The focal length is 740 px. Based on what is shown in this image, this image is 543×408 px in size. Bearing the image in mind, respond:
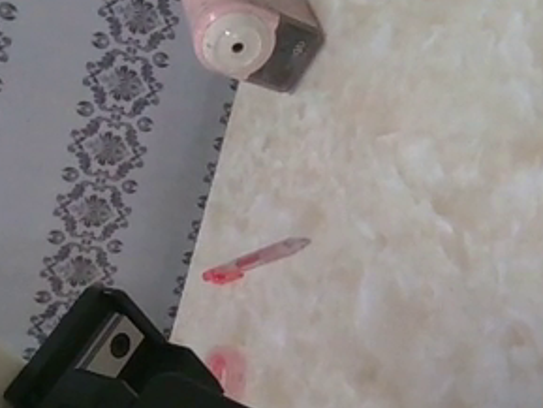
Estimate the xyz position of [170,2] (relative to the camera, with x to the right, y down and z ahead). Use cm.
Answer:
(-8.8, -17.5, 69.4)

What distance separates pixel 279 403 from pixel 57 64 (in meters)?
0.35

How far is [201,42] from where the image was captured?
1.718 ft

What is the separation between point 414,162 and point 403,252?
0.05 m

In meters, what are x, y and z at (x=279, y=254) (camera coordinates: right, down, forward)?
(0.006, 0.038, 0.548)

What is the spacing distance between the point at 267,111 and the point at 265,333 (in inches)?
7.00

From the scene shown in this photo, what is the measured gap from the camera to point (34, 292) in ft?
2.29

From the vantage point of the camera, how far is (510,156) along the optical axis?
1.252 ft

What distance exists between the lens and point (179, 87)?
28.18 inches

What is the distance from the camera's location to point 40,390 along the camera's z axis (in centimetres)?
16.5

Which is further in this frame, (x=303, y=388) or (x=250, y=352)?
(x=250, y=352)

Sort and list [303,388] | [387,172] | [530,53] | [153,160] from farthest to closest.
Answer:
[153,160]
[303,388]
[387,172]
[530,53]

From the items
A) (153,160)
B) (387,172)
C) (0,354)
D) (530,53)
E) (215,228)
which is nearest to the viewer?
(0,354)

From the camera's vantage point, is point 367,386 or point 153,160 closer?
point 367,386

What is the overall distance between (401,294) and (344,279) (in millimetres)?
57

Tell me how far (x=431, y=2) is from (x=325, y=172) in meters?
0.13

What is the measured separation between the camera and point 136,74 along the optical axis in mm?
694

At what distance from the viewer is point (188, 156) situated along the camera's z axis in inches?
29.00

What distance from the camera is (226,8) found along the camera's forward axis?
51.5 centimetres

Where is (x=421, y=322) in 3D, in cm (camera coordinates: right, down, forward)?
(8.6, 6.7, 41.2)

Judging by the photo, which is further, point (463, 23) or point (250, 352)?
point (250, 352)

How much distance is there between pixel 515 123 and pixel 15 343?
1.690 feet

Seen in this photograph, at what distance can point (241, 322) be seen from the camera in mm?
582
